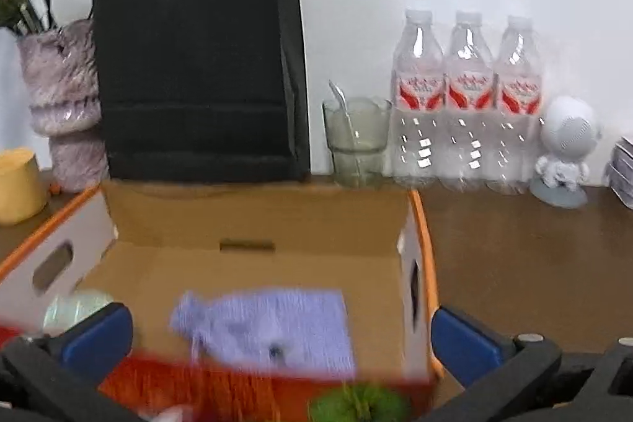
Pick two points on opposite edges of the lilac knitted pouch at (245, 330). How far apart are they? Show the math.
Physical span ≈ 13.4 cm
Opposite edges: (172, 327), (350, 335)
Apparent span = √((350 - 172)² + (335 - 327)²) = 178 px
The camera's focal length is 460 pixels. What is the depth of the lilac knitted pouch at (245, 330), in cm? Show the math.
Distance from the camera = focal length × physical span / apparent span = 460 × 13.4 / 178 = 34.6 cm
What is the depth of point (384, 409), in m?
0.234
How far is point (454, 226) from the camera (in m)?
0.494
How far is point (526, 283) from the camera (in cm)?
38.7
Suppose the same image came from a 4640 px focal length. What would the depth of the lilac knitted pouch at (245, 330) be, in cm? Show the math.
Distance from the camera = focal length × physical span / apparent span = 4640 × 13.4 / 178 = 349.3 cm
